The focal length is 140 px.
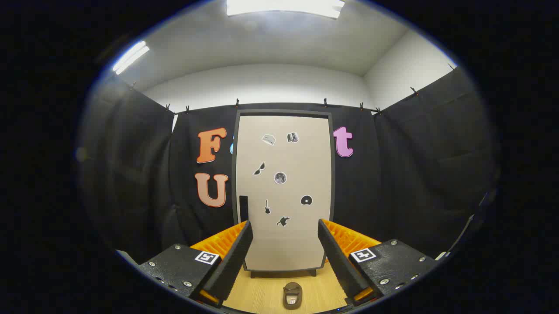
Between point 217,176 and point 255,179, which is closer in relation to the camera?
point 255,179

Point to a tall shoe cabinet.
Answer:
(284, 192)

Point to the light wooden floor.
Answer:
[262, 292]

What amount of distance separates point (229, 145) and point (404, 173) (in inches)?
53.05

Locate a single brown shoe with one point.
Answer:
(292,295)

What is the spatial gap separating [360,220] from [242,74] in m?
2.40

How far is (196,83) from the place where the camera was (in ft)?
5.01

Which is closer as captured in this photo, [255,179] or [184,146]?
[255,179]

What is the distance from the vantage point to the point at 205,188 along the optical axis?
101.3 cm

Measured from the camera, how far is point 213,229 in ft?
3.15

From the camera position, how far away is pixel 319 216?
498 mm

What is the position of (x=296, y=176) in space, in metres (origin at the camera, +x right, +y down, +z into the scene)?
(0.046, 0.058, 0.512)

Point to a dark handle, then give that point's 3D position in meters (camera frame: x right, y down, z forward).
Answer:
(243, 208), at (-0.143, 0.191, 0.480)

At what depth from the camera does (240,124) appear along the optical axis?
52.6 centimetres

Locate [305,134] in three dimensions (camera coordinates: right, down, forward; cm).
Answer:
(8.6, -12.4, 53.4)

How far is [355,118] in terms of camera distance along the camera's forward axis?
116.8 centimetres

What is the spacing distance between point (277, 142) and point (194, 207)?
1.03 m

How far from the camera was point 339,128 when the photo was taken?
114.1cm

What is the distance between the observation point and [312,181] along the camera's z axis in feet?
1.68

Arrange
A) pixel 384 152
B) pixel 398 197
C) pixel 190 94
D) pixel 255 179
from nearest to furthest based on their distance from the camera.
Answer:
pixel 255 179, pixel 398 197, pixel 384 152, pixel 190 94

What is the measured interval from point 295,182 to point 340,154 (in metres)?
0.74
